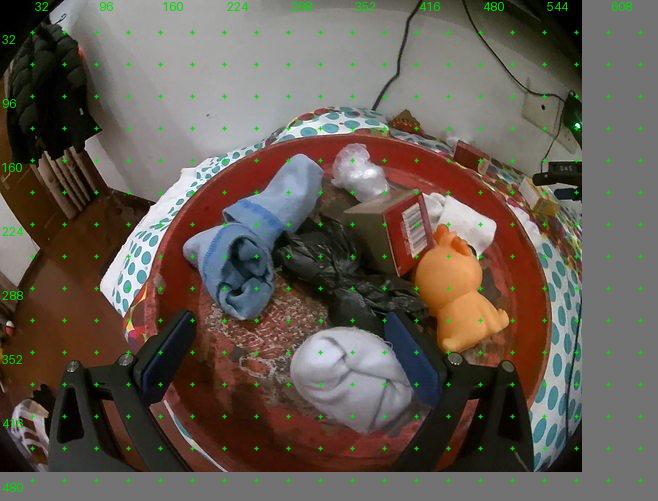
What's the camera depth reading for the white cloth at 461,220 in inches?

5 inches.

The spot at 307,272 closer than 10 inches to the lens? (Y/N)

Y.

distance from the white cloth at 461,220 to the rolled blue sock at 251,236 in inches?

6 inches.

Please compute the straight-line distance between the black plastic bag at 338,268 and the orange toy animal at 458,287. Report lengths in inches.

3 inches.

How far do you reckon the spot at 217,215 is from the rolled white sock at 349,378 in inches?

7 inches.

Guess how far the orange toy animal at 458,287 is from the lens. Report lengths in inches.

4 inches.

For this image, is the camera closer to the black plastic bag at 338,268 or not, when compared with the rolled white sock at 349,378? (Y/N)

N.

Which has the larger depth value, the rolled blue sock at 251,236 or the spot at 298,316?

The spot at 298,316.

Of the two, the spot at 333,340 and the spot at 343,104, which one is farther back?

The spot at 343,104.

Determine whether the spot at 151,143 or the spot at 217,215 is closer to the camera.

The spot at 217,215.

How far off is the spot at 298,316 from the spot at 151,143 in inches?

38 inches.

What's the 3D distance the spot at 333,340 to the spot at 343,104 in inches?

17 inches.

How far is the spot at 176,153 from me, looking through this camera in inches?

29 inches.

